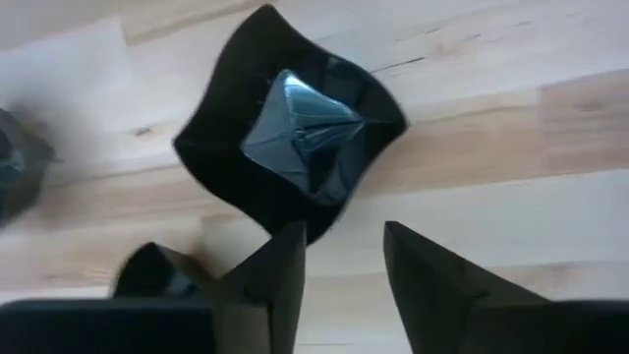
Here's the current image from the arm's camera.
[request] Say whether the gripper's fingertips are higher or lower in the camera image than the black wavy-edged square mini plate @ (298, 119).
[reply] lower
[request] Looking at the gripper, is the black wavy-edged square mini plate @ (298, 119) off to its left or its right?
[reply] left
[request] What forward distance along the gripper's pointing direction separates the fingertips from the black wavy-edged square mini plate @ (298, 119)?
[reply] 0.075 meters
